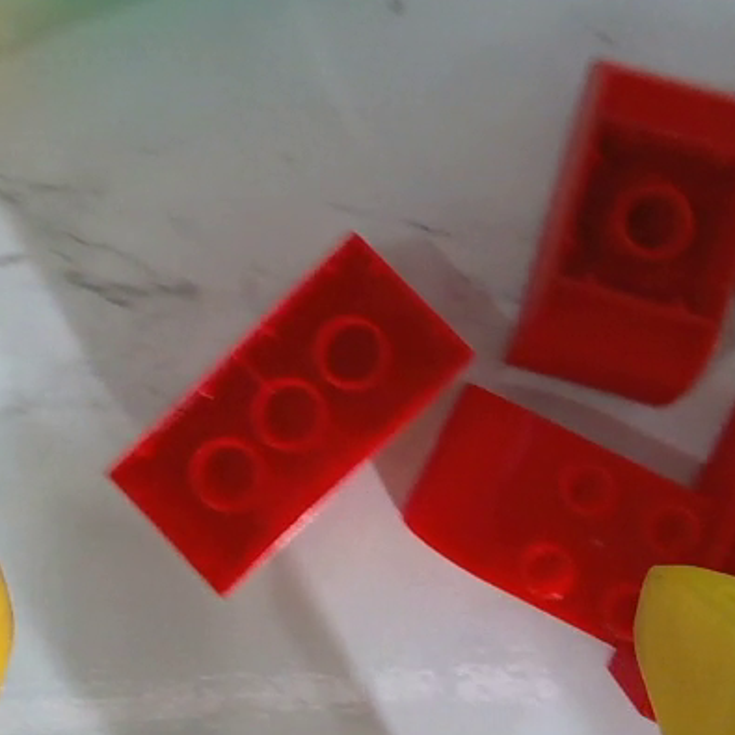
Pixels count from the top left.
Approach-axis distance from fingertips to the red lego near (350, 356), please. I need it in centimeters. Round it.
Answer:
5 centimeters.
